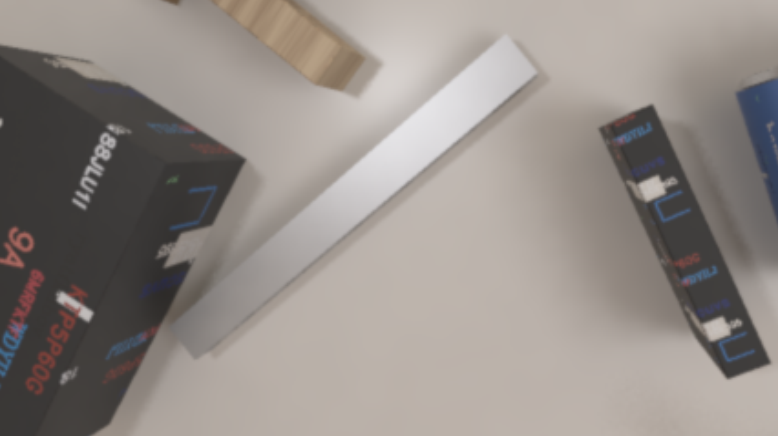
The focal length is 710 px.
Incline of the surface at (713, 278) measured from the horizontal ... 0°
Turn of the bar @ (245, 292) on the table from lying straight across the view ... 40°
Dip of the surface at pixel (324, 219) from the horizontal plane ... 0°
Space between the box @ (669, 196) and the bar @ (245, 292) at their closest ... 4 centimeters
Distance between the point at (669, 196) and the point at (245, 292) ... 25 centimeters
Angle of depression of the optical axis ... 76°
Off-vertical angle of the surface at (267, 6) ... 89°
